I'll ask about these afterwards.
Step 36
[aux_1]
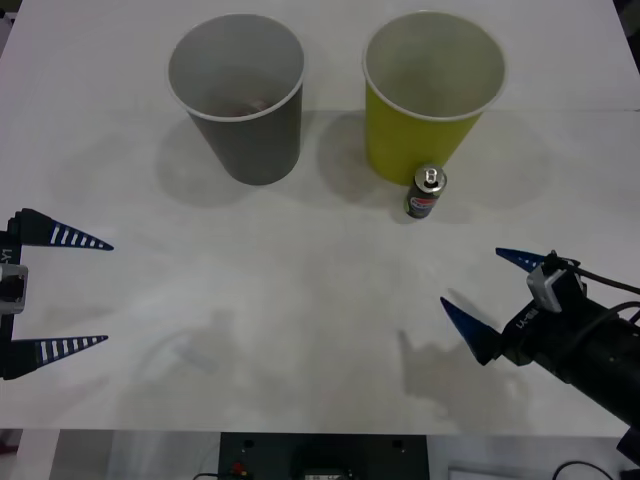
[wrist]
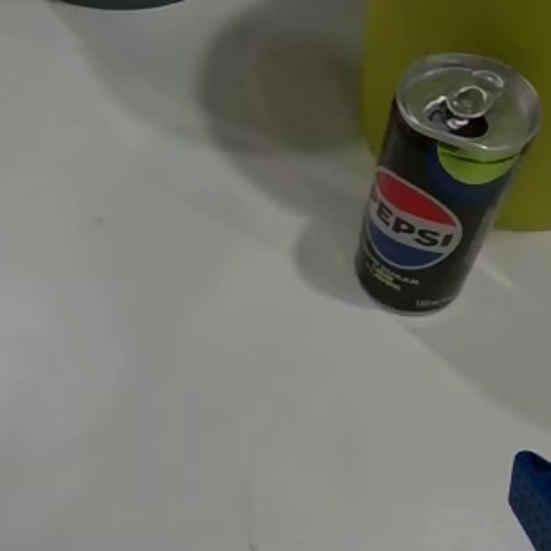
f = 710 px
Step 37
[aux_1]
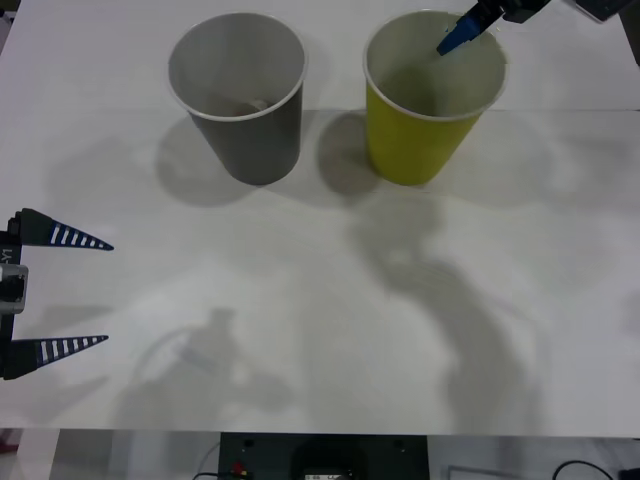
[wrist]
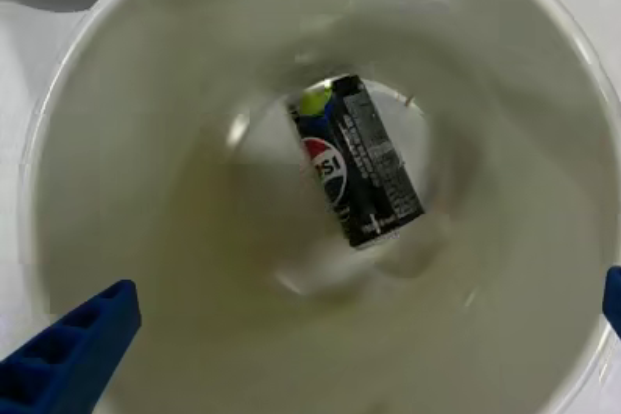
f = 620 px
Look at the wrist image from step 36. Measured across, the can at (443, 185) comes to 0.048 m.
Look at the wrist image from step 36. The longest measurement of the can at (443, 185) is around 0.112 m.
